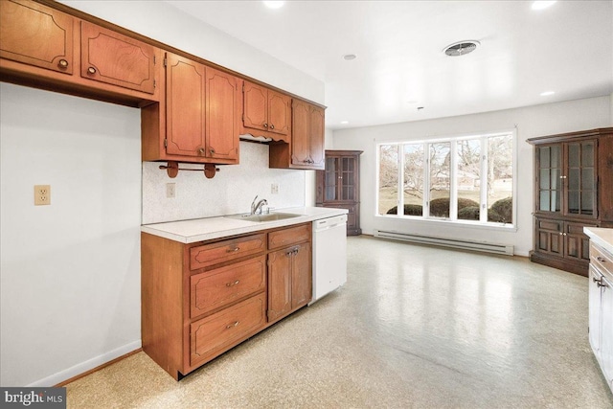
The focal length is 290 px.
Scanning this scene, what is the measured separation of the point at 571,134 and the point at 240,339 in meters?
5.05

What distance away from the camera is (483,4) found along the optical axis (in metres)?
2.17

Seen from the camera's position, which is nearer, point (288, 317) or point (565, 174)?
point (288, 317)

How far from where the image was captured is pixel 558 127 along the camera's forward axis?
4648 mm

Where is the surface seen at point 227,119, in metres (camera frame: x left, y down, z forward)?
(0.67, -0.72, 2.44)

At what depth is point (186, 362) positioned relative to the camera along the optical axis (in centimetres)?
187

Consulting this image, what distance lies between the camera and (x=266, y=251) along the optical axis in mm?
2430

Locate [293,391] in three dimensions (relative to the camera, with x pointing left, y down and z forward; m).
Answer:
(0.08, 1.16, 1.80)

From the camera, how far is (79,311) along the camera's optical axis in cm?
193

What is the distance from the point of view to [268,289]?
8.11 ft

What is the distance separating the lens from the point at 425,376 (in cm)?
193

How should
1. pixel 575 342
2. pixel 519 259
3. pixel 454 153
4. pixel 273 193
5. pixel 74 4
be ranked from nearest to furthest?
pixel 74 4 < pixel 575 342 < pixel 273 193 < pixel 519 259 < pixel 454 153

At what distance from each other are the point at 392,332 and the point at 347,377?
0.74 metres

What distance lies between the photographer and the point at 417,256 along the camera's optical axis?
5043 mm

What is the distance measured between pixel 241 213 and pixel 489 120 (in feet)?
16.1

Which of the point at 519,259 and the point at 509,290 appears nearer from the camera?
the point at 509,290

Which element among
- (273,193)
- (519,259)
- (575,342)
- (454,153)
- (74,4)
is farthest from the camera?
(454,153)

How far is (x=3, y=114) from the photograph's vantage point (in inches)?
63.5

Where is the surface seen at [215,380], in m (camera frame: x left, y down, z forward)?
(0.60, 1.16, 1.90)

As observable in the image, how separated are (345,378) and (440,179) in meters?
5.14

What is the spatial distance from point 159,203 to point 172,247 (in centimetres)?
59

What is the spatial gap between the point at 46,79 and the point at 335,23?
203 cm

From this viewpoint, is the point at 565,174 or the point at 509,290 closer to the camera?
the point at 509,290
